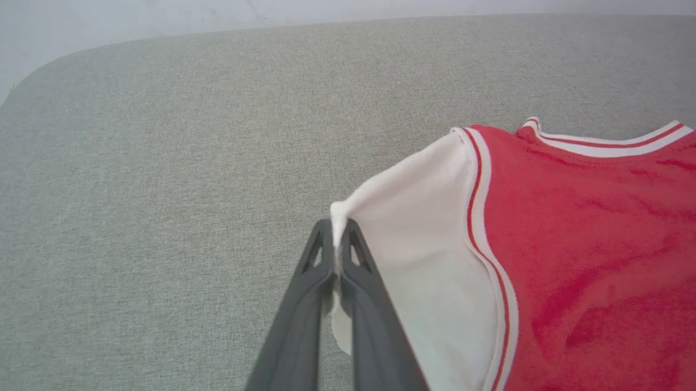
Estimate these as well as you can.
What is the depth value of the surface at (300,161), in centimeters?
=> 23
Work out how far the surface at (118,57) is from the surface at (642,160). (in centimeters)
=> 53
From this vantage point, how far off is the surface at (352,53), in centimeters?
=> 31
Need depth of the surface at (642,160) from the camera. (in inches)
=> 9
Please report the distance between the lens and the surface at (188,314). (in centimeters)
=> 18
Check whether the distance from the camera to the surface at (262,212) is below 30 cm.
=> yes
